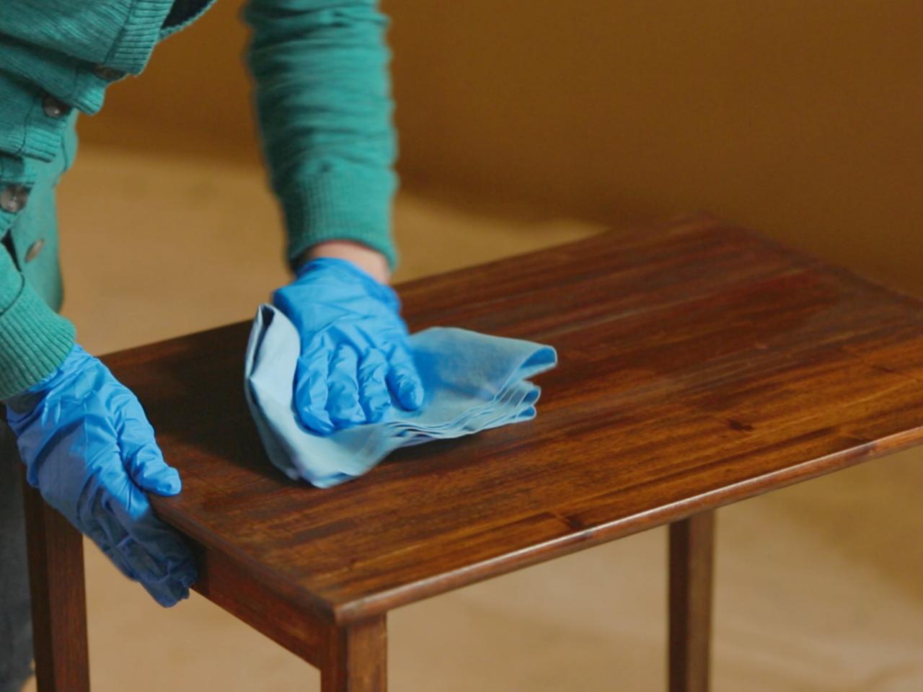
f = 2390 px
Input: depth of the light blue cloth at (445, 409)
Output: 192.2 cm
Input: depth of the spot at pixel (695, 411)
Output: 194.1 cm
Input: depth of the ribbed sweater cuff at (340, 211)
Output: 217.0 cm
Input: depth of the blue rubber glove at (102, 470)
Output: 186.0 cm
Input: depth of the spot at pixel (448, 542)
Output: 175.0 cm
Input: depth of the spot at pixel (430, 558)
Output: 173.0 cm
